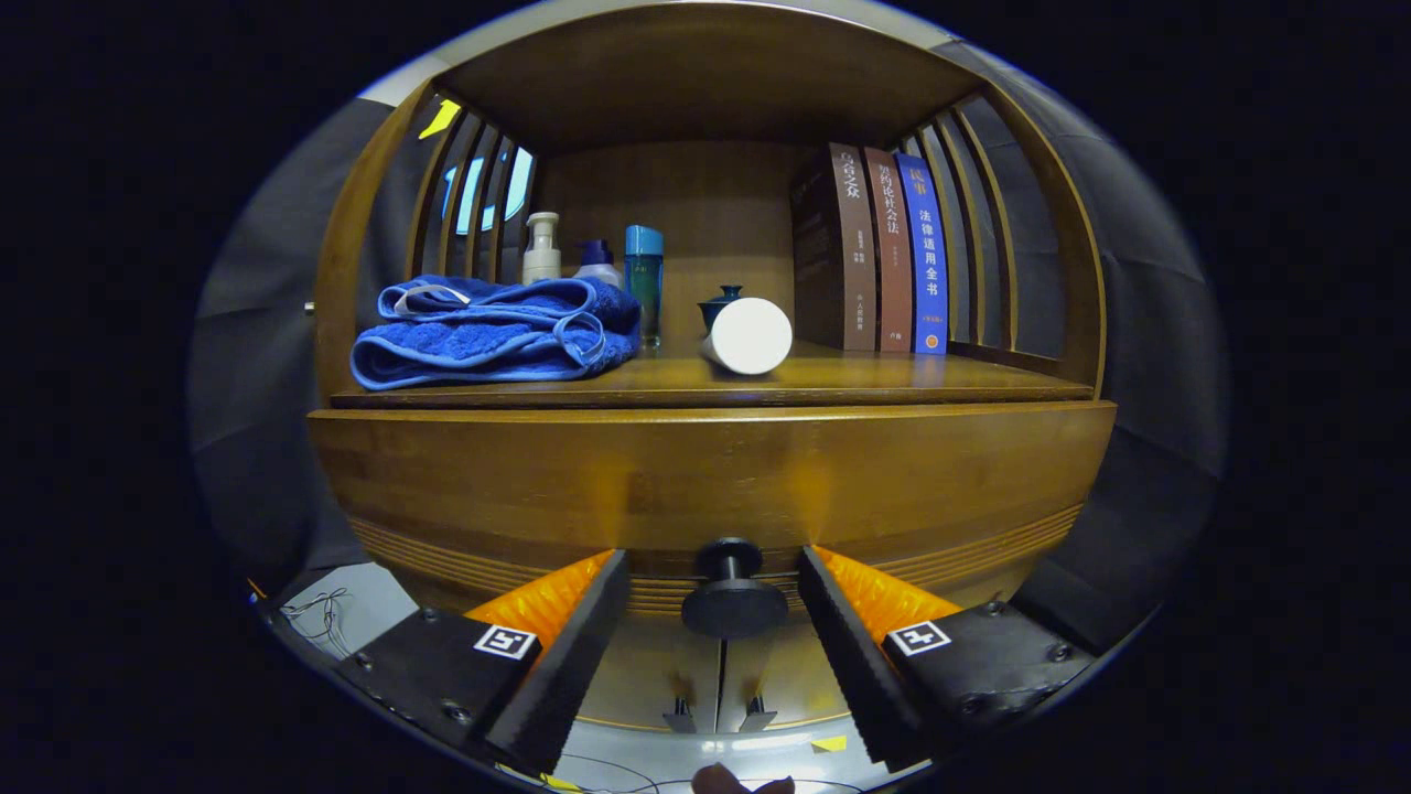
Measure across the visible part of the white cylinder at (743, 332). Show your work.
Actual size ≈ 4.1 cm
Edge pixels: (715, 318), (787, 354)
Size in the image = √((787 − 715)² + (354 − 318)²) = 80 px
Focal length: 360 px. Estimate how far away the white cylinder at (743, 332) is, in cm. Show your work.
Depth = focal length × actual size / size in the image = 360 × 4.1 / 80 = 18.4 cm
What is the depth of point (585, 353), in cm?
18.1
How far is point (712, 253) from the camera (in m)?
0.477
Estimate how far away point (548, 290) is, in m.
0.207
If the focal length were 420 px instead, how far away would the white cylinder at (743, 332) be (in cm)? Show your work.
Depth = focal length × actual size / size in the image = 420 × 4.1 / 80 = 21.5 cm
